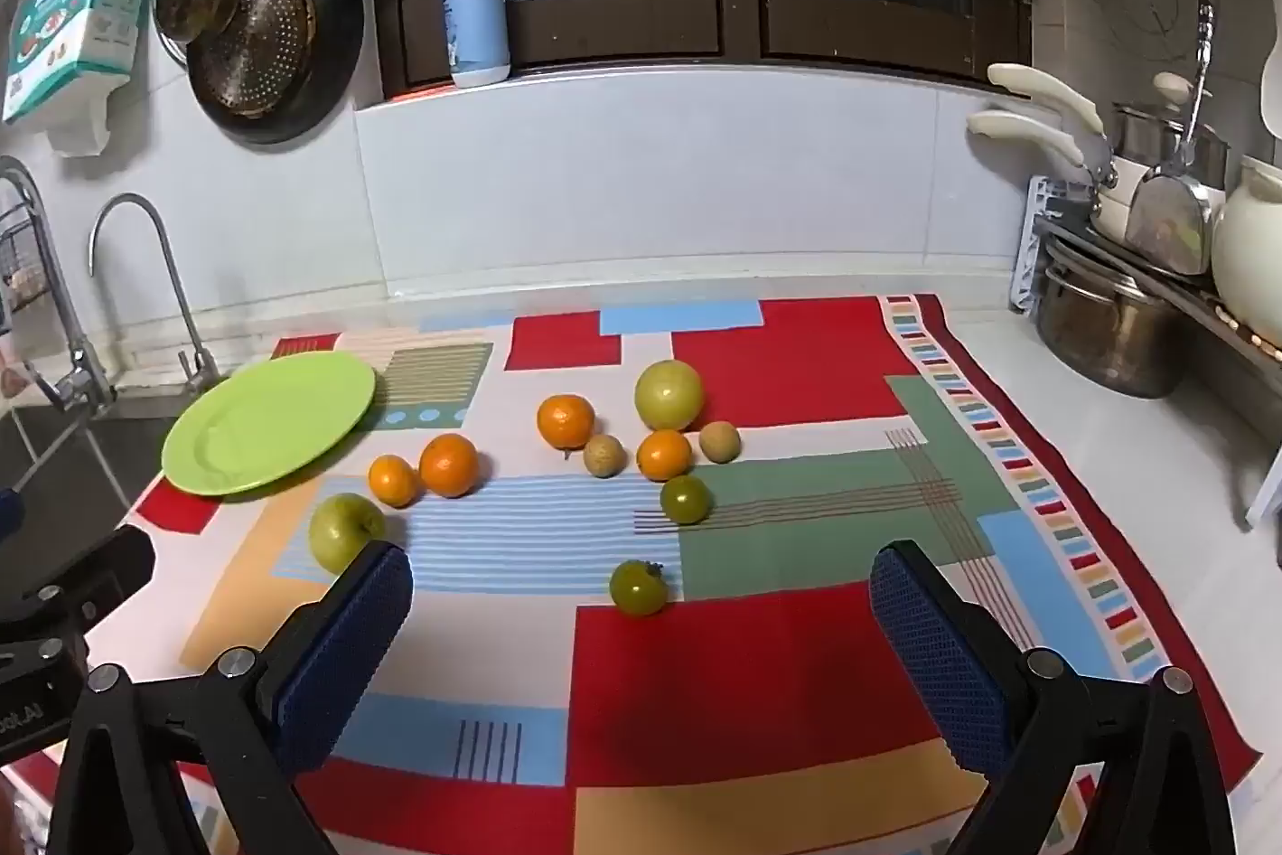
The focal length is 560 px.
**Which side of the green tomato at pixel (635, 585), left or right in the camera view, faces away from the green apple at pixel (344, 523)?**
Right

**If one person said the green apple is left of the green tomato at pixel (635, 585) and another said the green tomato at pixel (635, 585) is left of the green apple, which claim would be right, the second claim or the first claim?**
The first claim

